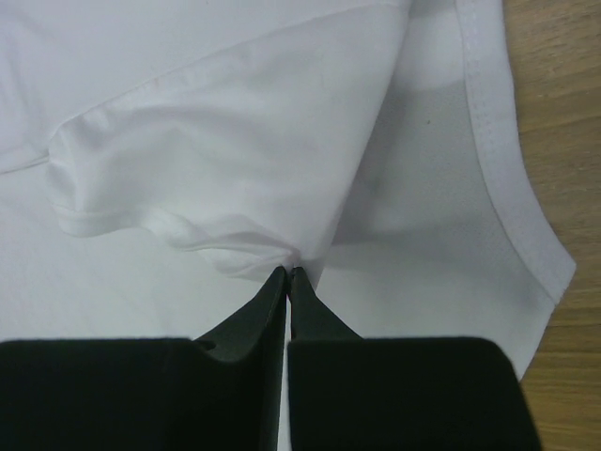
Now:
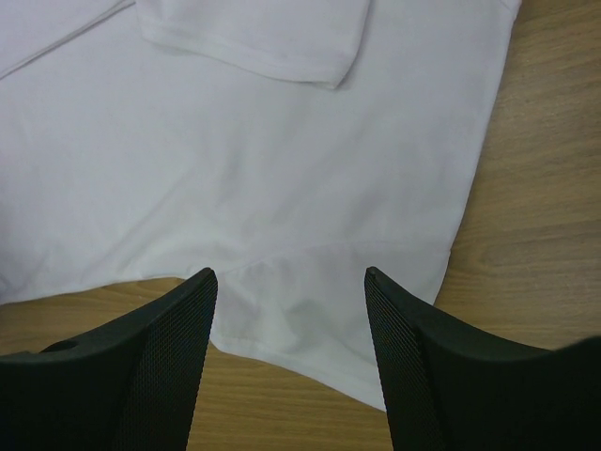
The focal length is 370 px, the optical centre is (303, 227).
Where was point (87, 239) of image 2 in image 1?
[15, 288]
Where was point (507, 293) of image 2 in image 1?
hidden
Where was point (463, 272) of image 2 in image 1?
hidden
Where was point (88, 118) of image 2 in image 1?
out of view
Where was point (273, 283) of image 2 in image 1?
hidden
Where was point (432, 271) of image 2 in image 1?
hidden
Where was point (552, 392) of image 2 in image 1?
on the gripper
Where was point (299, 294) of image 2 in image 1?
hidden
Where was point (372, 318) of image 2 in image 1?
on the gripper
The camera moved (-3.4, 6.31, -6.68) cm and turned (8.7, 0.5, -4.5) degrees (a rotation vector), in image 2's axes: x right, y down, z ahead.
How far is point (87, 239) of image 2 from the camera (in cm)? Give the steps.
Match in image 1: (15, 288)
Lens distortion: small
With the camera's turn undone = (15, 288) rotated by (-8.7, -0.5, 4.5) degrees = (-6, 324)
Disparity in x = -6 − 87 = -93 px
Pixels from centre = -6 − 303 = -309 px
Depth = (focal length × move right − pixels from centre × move ahead) ÷ disparity = (370 × (-3.4) − (-309) × (-6.68)) ÷ (-93) = (-1258 − 2064.12) ÷ (-93) = -3322.12 ÷ (-93) = 35.7 cm
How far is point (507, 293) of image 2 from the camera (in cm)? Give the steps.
Match in image 1: hidden, so can't triangulate
Depth ≈ 21.9 cm
